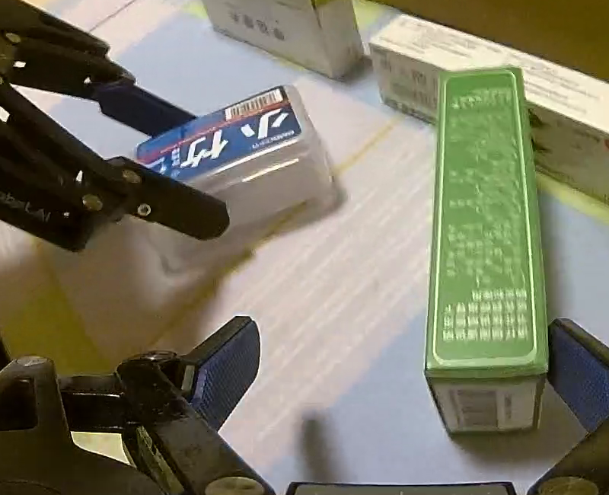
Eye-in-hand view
camera range gap the spot at pixel column 451, row 132 over the green box located at column 482, row 228 (inches) ... 0.9
the case located at column 242, row 151 depth (inches) ... 8.7
the spot at pixel column 32, row 376 camera distance (inches) ... 3.4
the spot at pixel column 604, row 257 observed depth (inches) ... 7.5
the spot at pixel column 396, row 100 farther than the spot at pixel column 310, row 436 by (inches) ... 2.7
more distant: the spot at pixel column 272, row 83 or the spot at pixel column 54, row 39 ... spot at pixel column 272, row 83
